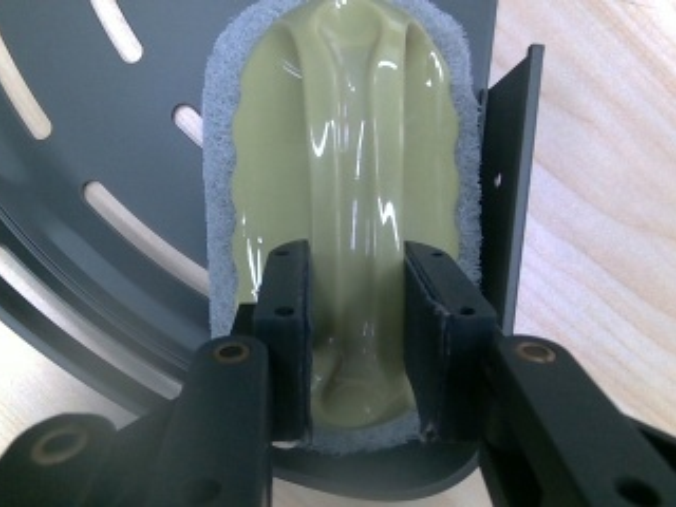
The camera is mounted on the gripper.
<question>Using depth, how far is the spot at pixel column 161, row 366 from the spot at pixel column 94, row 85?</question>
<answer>9.9 cm</answer>
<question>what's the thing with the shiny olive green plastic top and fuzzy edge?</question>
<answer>It looks like a scrub brush or scrubber with a plastic handle.</answer>
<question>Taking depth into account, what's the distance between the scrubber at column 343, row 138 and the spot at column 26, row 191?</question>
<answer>11.9 cm</answer>
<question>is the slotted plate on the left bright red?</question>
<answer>No, it's dark grey.</answer>
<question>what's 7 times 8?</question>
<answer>It's 56.</answer>
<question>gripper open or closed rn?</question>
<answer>The jaws are partly open, with a green handle between them.</answer>
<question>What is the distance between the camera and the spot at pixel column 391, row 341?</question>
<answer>9.6 cm</answer>
